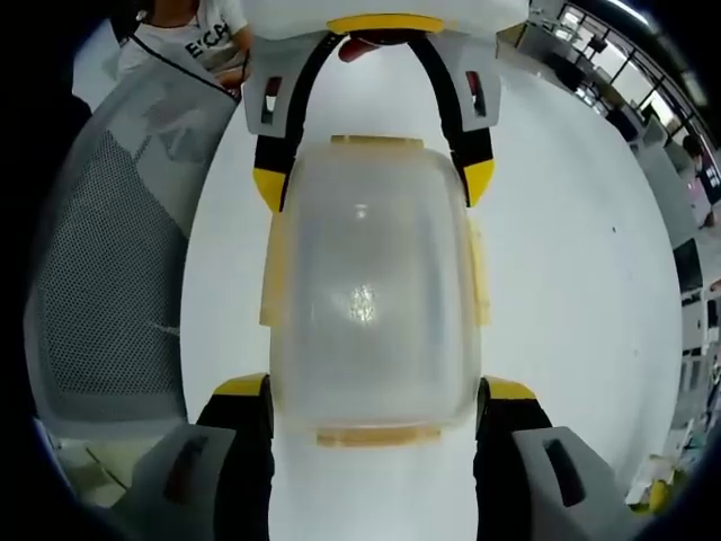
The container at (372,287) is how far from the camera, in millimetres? 111 mm
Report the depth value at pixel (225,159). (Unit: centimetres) 22.3 cm
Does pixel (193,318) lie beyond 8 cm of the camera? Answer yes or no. yes
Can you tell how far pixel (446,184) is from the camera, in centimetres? 12.5 cm
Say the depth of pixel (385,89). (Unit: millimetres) 263 mm
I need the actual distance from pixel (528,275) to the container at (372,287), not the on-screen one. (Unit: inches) 7.1 in
